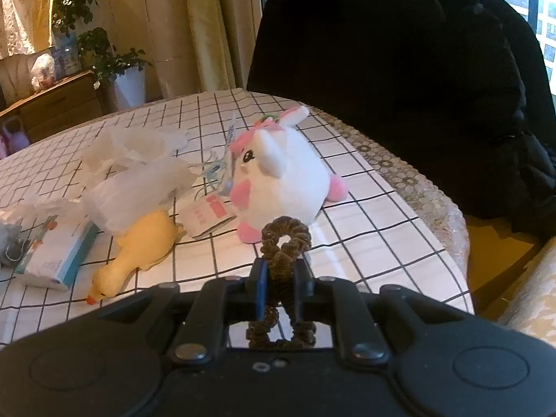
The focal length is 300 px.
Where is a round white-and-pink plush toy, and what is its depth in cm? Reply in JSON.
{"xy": [287, 182], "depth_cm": 23.9}
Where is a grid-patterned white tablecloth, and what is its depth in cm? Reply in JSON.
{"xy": [368, 226], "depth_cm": 28.2}
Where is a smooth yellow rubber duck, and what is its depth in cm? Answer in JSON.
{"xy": [142, 247], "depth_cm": 25.0}
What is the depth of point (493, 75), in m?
0.413
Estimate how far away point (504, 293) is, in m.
0.418
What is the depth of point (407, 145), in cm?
53.5
